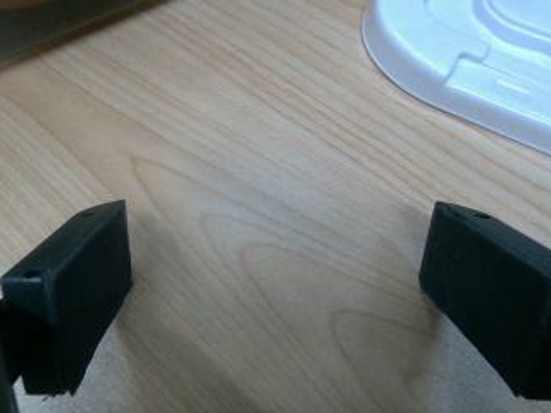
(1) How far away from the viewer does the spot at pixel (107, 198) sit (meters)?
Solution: 0.109
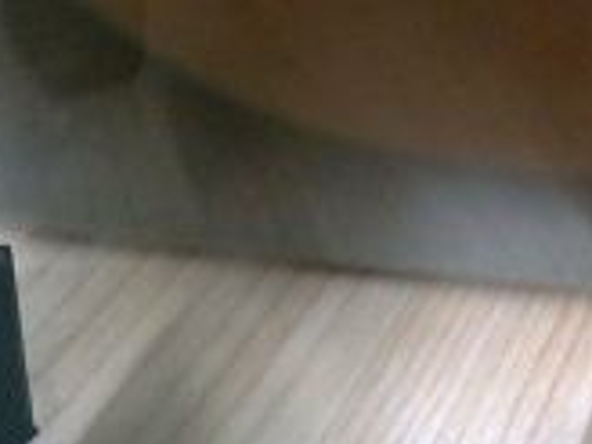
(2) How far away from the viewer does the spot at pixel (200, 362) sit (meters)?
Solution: 0.112
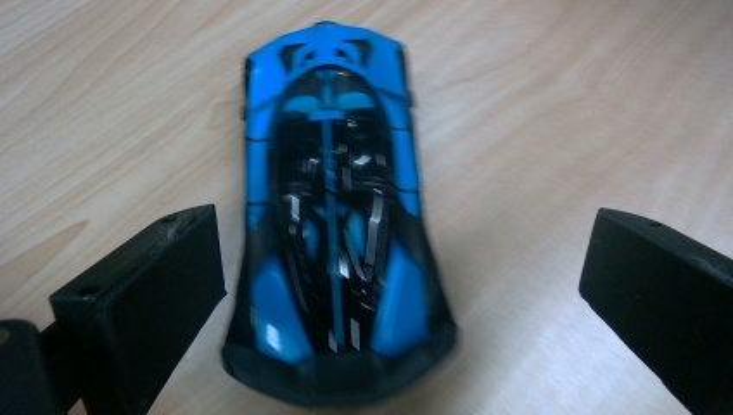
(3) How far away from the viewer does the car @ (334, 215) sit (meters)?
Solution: 0.124
